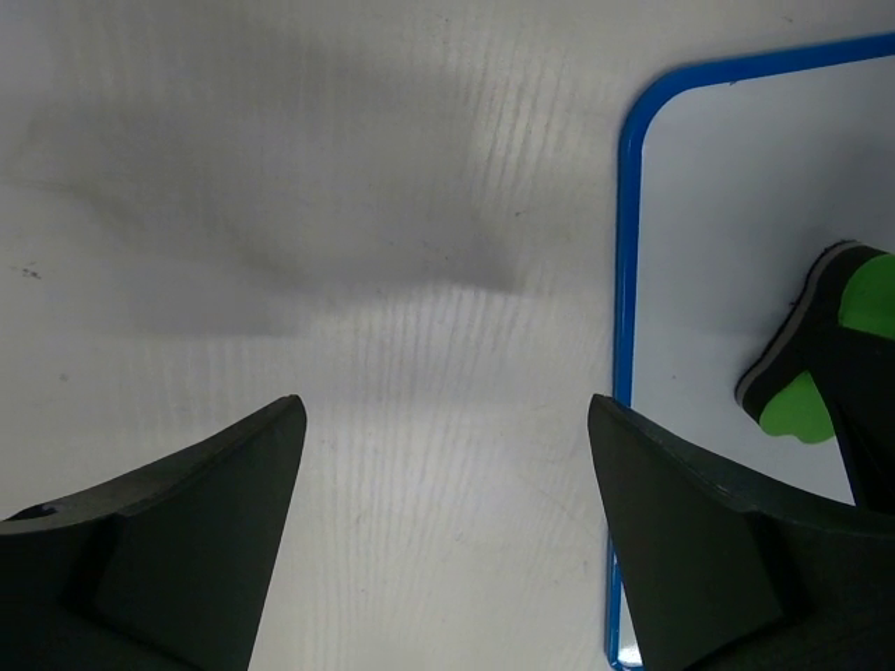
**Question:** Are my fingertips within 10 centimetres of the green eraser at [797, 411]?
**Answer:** No

